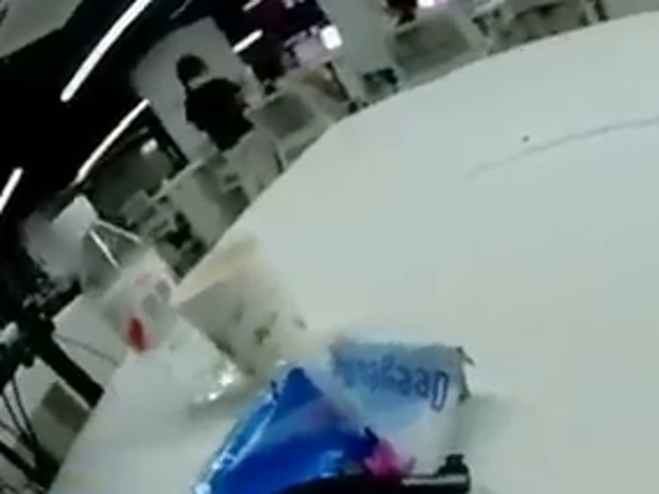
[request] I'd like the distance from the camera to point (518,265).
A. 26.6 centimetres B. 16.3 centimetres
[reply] A. 26.6 centimetres
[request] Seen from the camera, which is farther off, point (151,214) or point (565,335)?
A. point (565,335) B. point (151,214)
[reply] B. point (151,214)
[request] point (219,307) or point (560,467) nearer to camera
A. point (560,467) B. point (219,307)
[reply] A. point (560,467)
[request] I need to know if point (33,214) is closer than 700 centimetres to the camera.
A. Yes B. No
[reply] A. Yes
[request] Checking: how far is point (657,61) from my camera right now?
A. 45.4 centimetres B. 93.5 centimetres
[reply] A. 45.4 centimetres
